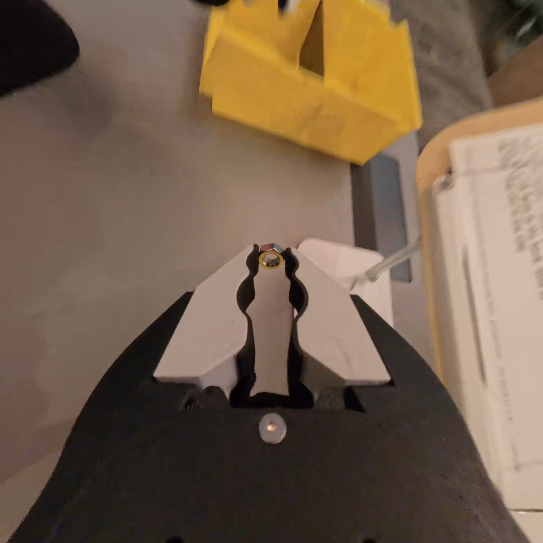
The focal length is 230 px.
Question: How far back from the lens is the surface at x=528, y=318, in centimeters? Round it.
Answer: Roughly 14 cm.

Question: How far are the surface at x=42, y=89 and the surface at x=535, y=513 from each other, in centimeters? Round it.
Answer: Roughly 52 cm.

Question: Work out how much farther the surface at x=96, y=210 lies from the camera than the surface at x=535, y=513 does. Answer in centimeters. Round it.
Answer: Roughly 12 cm.

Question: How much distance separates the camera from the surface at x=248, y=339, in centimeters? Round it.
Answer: Roughly 7 cm.

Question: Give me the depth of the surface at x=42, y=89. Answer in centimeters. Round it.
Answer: Roughly 25 cm.

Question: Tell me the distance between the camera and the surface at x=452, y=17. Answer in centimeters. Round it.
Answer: Roughly 255 cm.

